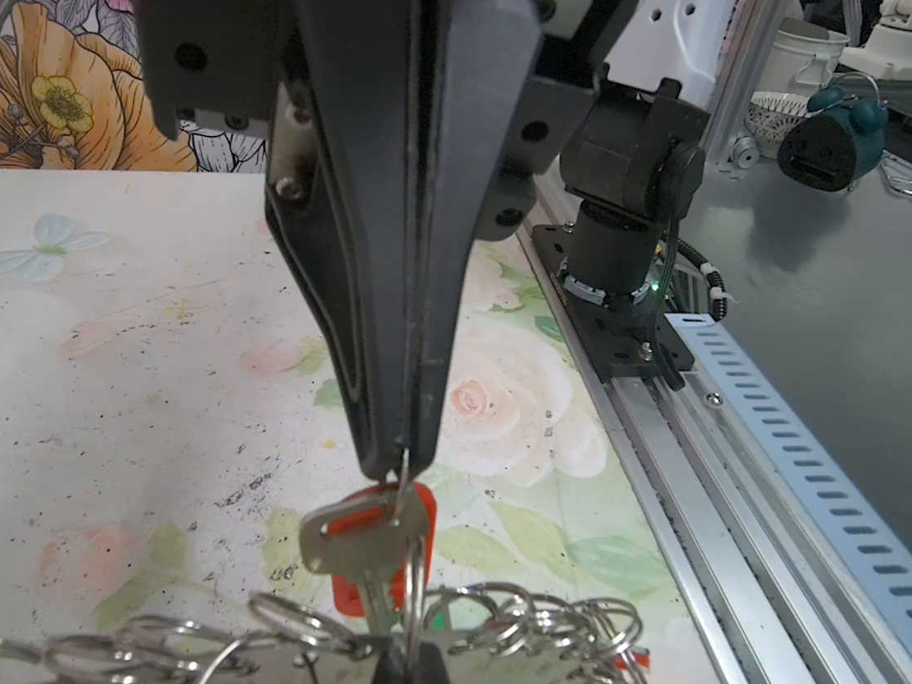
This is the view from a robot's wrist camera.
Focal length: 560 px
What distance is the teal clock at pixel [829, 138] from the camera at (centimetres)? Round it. Depth: 61cm.
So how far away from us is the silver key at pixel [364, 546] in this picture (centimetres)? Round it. The depth is 10cm.
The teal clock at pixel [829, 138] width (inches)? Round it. Approximately 4in.
